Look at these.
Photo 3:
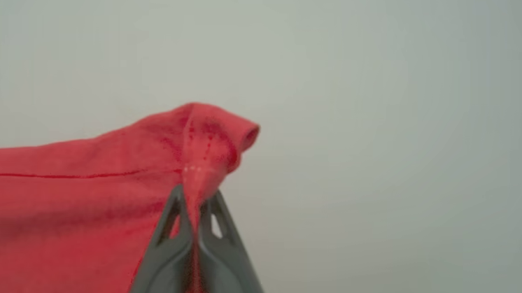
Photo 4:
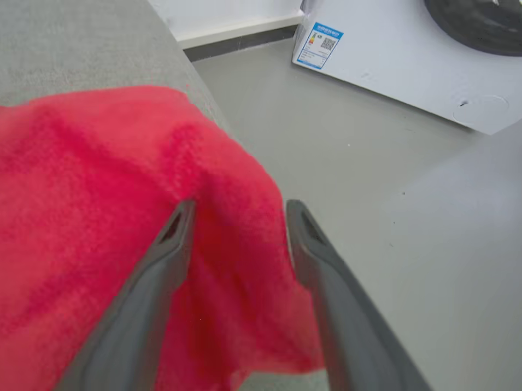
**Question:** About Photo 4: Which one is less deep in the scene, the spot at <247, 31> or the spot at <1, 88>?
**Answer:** the spot at <1, 88>

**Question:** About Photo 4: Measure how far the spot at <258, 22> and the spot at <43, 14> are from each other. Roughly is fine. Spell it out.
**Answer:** fifty-six centimetres

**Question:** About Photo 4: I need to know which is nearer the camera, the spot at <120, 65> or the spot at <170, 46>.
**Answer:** the spot at <120, 65>

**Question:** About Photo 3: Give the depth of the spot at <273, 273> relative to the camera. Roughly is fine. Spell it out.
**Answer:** twenty-nine centimetres

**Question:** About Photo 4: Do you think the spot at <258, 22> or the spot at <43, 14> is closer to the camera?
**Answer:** the spot at <43, 14>

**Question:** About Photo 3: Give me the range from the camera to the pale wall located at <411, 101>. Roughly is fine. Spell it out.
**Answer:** twenty-five centimetres

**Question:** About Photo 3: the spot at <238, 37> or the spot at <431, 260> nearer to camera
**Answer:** the spot at <238, 37>

